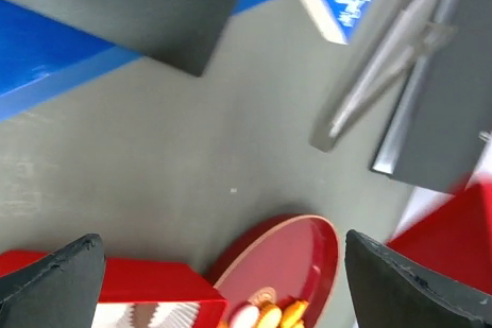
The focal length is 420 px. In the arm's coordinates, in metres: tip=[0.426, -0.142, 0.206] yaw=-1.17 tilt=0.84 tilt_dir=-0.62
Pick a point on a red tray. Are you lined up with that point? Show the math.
Red tray: pixel (284, 261)
Where the gripper would land if lowered straight down: (30, 127)
Gap right in the picture ≈ 0.286 m
Gap up in the picture ≈ -0.256 m
Picture right, in the arm's axes = (cos(yaw), sin(yaw)) = (cos(-1.17), sin(-1.17)) = (0.390, -0.921)
Picture up, in the arm's axes = (-sin(yaw), cos(yaw)) = (0.921, 0.390)
Move = gap right * picture right + gap up * picture up = 0.286 * (0.390, -0.921) + (-0.256) * (0.921, 0.390) = (-0.124, -0.363) m
Target = tip + move = (0.426, -0.142) + (-0.124, -0.363) = (0.302, -0.505) m
Length of the move = sqrt((-0.124)^2 + (-0.363)^2) = 0.384 m
Lined up (within 0.02 m)? 0.384 >= 0.02, so no
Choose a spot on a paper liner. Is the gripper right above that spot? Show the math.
Paper liner: pixel (173, 320)
Where the gripper would land if lowered straight down: (30, 127)
Gap right in the picture ≈ 0.087 m
Gap up in the picture ≈ -0.214 m
Picture right, in the arm's axes = (cos(yaw), sin(yaw)) = (cos(-1.17), sin(-1.17)) = (0.390, -0.921)
Picture up, in the arm's axes = (-sin(yaw), cos(yaw)) = (0.921, 0.390)
Move = gap right * picture right + gap up * picture up = 0.087 * (0.390, -0.921) + (-0.214) * (0.921, 0.390) = (-0.163, -0.164) m
Target = tip + move = (0.426, -0.142) + (-0.163, -0.164) = (0.263, -0.306) m
Length of the move = sqrt((-0.163)^2 + (-0.164)^2) = 0.231 m
Lined up (within 0.02 m)? 0.231 >= 0.02, so no
